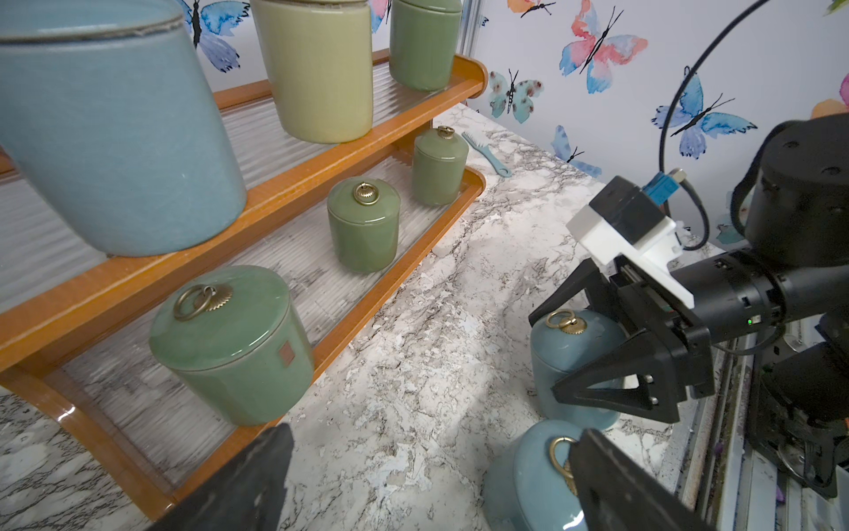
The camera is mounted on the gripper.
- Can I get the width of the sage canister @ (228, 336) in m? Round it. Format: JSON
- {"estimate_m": 0.11}
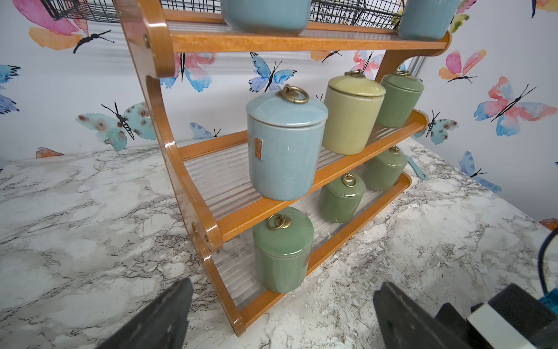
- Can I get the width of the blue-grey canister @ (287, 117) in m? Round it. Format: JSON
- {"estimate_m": 0.07}
